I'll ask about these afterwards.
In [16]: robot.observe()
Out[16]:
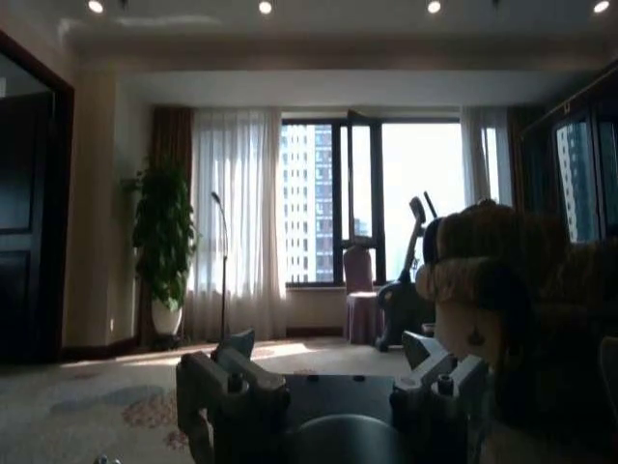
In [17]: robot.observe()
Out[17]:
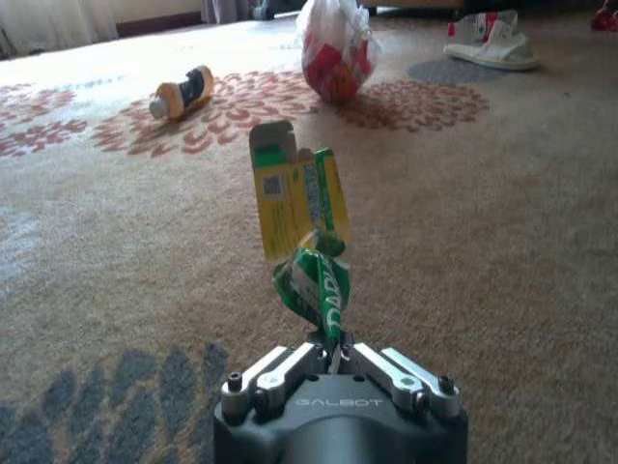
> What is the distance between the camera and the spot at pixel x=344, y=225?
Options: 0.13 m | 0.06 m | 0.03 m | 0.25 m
0.25 m
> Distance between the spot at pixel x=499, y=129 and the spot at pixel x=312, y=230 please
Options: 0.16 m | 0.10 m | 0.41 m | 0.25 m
0.41 m
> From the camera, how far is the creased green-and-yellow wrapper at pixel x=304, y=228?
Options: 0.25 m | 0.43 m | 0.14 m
0.25 m
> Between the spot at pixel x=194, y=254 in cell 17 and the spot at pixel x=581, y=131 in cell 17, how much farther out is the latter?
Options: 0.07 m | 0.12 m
0.12 m
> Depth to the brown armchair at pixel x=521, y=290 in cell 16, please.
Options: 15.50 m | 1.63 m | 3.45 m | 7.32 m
1.63 m
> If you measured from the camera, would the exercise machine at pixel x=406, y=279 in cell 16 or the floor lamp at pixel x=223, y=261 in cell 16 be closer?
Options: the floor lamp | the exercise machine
the exercise machine
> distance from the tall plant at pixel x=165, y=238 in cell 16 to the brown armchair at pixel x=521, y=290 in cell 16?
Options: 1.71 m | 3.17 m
3.17 m
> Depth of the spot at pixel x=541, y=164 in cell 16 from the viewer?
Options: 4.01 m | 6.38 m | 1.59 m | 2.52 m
4.01 m
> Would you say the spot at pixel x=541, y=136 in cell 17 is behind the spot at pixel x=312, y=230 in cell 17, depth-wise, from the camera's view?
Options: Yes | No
Yes
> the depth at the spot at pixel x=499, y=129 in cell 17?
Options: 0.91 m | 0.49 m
0.49 m
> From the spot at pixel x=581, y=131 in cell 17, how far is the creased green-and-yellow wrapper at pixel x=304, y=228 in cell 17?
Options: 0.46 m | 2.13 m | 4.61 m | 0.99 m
0.46 m
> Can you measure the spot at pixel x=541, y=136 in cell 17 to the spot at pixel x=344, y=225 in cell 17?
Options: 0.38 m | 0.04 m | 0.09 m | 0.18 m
0.38 m
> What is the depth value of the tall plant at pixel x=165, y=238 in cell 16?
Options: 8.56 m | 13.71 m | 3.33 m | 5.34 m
3.33 m
